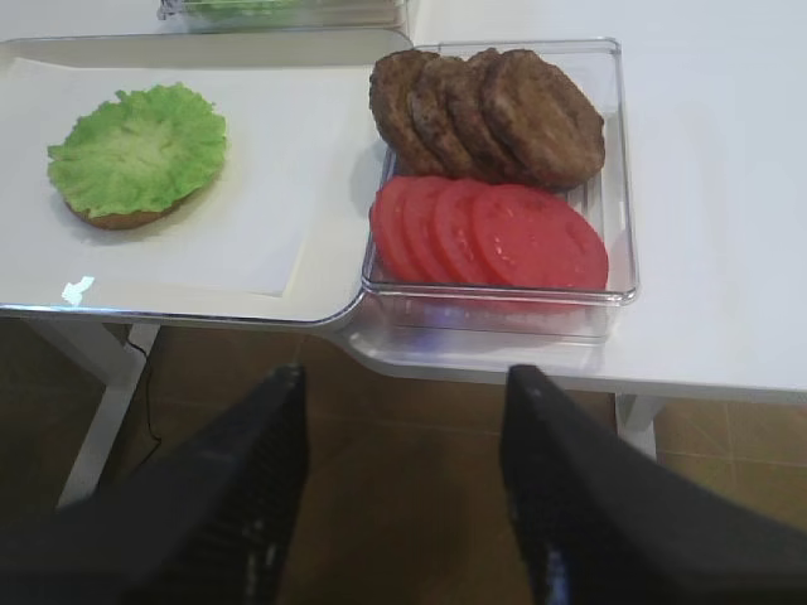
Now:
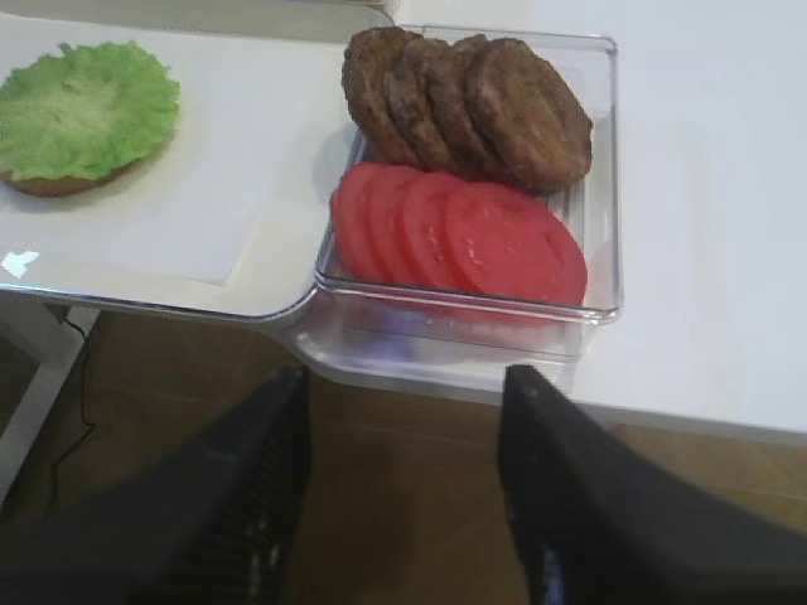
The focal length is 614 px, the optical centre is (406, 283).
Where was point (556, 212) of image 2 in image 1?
[576, 205]
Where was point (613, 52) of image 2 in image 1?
[616, 52]
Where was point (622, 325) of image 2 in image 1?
[643, 305]
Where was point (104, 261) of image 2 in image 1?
[174, 283]
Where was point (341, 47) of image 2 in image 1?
[365, 70]
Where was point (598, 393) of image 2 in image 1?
[625, 368]
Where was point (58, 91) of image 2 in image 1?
[119, 134]
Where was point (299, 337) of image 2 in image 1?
[352, 337]
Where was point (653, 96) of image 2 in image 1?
[662, 87]
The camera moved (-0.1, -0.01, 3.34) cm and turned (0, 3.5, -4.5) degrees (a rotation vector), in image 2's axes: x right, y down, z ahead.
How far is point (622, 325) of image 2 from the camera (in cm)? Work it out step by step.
In image 1: (643, 305)
Lens distortion: small
Without the rotation = (643, 305) rotated by (0, -3.5, 4.5) degrees = (599, 321)
Shift in x = 599 − 622 = -23 px
Pixels from centre = 599 − 406 = 193 px
Depth = (focal length × move right − pixels from centre × move ahead) ÷ shift = (614 × (-0.1) − 193 × 3.34) ÷ (-23) = (-61.4 − 644.62) ÷ (-23) = -706.02 ÷ (-23) = 30.7 cm
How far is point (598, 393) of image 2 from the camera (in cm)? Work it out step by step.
In image 1: (625, 368)
Lens distortion: small
Without the rotation = (625, 368) rotated by (0, -3.5, 4.5) degrees = (576, 382)
Shift in x = 576 − 598 = -22 px
Pixels from centre = 576 − 406 = 170 px
Depth = (focal length × move right − pixels from centre × move ahead) ÷ shift = (614 × (-0.1) − 170 × 3.34) ÷ (-22) = (-61.4 − 567.8) ÷ (-22) = -629.2 ÷ (-22) = 28.6 cm
